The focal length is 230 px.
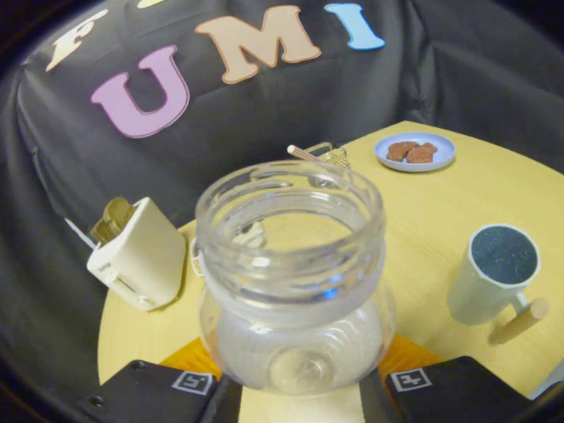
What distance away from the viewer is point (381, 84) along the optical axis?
26.95 inches

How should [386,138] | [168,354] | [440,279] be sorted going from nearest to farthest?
[440,279] < [168,354] < [386,138]

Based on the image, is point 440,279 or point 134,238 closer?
point 440,279

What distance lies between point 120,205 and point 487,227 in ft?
1.830

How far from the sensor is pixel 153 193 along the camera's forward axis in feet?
2.225

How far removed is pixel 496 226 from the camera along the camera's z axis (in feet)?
0.497

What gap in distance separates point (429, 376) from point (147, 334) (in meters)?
0.453

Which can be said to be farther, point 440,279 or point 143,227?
point 143,227

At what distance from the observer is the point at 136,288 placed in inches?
12.60

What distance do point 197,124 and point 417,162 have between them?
60.7cm

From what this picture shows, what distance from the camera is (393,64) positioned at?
0.645 metres

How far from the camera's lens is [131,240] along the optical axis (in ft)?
1.020

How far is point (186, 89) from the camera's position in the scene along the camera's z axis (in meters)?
0.559

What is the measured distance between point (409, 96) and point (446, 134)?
0.311m

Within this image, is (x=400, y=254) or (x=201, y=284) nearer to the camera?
(x=400, y=254)

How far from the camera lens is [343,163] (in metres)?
0.417

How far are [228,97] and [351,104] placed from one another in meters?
0.412

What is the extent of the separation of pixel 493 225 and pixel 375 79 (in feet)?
2.574

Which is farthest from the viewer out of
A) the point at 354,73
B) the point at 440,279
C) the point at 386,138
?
the point at 354,73

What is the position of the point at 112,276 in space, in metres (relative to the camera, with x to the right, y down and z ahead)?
(-0.281, 0.111, 0.290)

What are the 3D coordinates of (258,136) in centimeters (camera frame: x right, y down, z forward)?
(-7.7, -27.0, 70.0)

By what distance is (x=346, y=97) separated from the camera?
694 millimetres

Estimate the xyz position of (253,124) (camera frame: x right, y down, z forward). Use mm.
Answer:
(-93, -310, 677)
